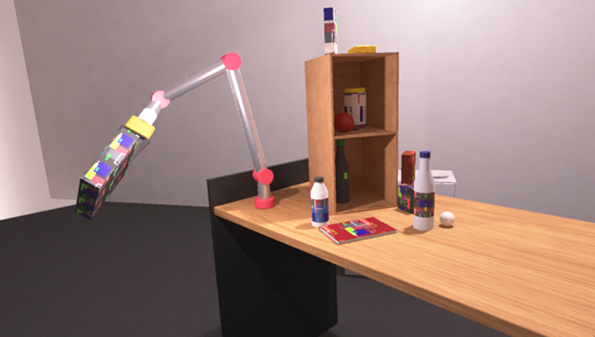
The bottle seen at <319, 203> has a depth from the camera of 1.16 m.
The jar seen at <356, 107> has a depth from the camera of 1.36 m.
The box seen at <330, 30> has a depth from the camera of 1.30 m.
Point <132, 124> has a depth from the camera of 1.22 m.
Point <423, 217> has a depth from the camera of 1.11 m.
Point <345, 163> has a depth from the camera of 1.36 m.
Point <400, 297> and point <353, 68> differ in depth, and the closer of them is point <353, 68>.
